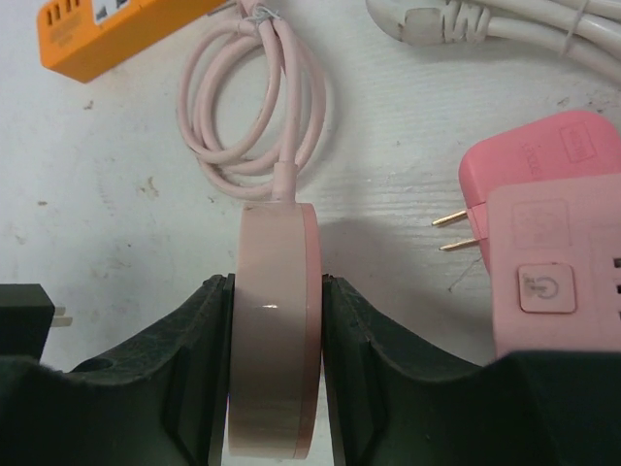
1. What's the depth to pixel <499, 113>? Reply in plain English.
Pixel <499, 113> sits 190 mm from the camera.
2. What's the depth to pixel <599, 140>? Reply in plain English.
Pixel <599, 140> sits 161 mm from the camera.
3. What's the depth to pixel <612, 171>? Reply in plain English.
Pixel <612, 171> sits 159 mm from the camera.
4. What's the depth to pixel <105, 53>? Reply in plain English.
Pixel <105, 53> sits 287 mm from the camera.
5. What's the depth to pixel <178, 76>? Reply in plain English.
Pixel <178, 76> sits 274 mm from the camera.
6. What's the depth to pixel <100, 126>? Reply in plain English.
Pixel <100, 126> sits 306 mm from the camera.
